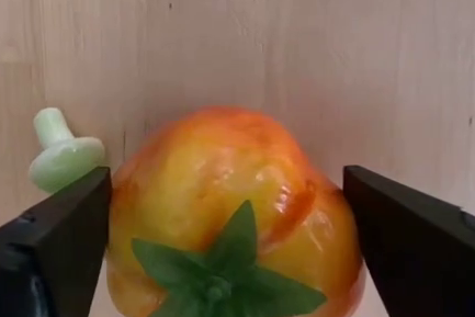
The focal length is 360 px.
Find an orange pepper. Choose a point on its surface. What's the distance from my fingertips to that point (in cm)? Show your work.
Where the fingertips would meet: at (228, 187), depth: about 10.9 cm
Orange pepper: at (224, 158), depth: about 9.2 cm
Forward = object depth - fingertip depth = 9.2 - 10.9 = -1.7 cm
Right of the fingertips: about -0.3 cm
Down from the fingertips: about -1.0 cm
Total distance = sqrt(forward^2 + right^2 + down^2) = sqrt((-1.7)^2 + (-0.3)^2 + (-1.0)^2) = 2.0 cm
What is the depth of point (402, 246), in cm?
7.9
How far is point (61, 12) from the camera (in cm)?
14.7
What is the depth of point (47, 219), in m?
0.073
